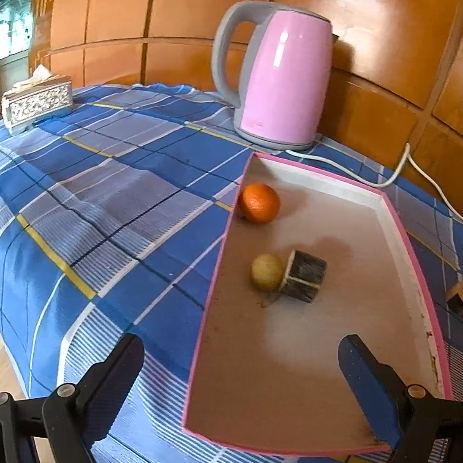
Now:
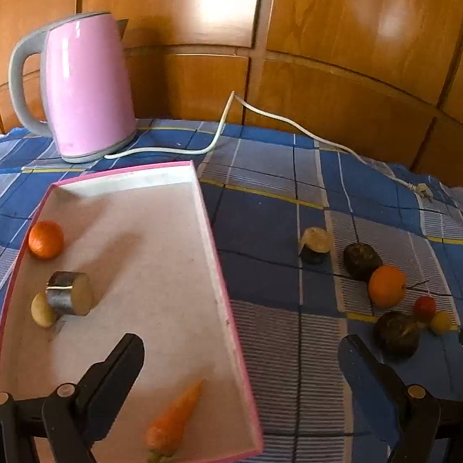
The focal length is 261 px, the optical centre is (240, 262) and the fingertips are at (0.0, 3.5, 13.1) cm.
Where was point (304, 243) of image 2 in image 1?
[456, 292]
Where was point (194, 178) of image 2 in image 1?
[390, 209]
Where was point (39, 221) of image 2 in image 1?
[258, 182]
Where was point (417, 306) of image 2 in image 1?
out of view
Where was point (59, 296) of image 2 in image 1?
[311, 267]
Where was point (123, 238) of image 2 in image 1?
[331, 236]
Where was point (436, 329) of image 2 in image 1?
out of view
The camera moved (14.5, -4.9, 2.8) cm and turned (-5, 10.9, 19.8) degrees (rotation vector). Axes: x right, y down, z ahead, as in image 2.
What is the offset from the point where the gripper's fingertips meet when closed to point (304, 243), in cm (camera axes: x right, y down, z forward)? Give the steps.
Match in image 1: (456, 292)
Lens distortion: too large to triangulate
Depth ≈ 24.8 cm
Right of the camera ≈ 6.3 cm
Down from the camera ≈ -1.8 cm
Offset = (right, down, depth) - fingertips = (6.3, -1.8, 24.8) - (0.0, 3.5, 13.1) = (6.3, -5.3, 11.7) cm
Between the fingers? no
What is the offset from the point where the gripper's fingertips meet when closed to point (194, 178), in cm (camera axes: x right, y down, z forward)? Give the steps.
Match in image 1: (390, 209)
Lens distortion: too large to triangulate
Depth ≈ 27.3 cm
Right of the camera ≈ -5.1 cm
Down from the camera ≈ -9.2 cm
Offset = (right, down, depth) - fingertips = (-5.1, -9.2, 27.3) - (0.0, 3.5, 13.1) = (-5.1, -12.7, 14.2) cm
Between the fingers? no
